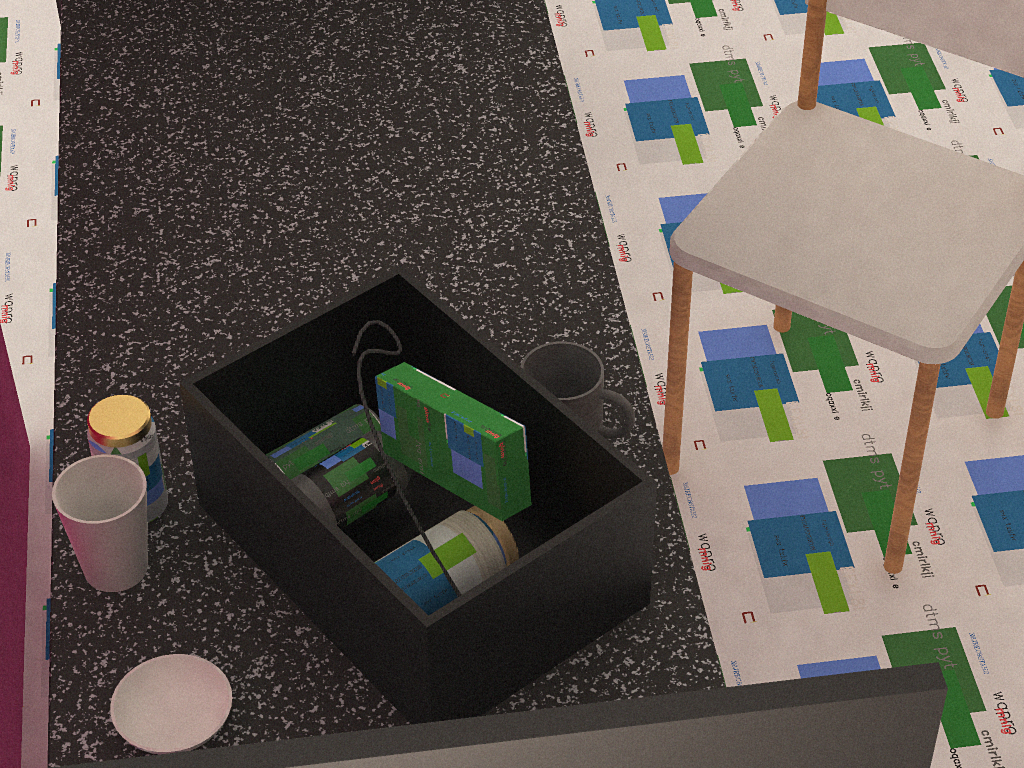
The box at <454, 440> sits 193 centimetres from the camera.
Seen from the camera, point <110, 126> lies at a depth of 255 centimetres.
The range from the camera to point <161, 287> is 235 centimetres.
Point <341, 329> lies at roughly 209 centimetres from the camera.
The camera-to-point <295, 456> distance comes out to 207 centimetres.
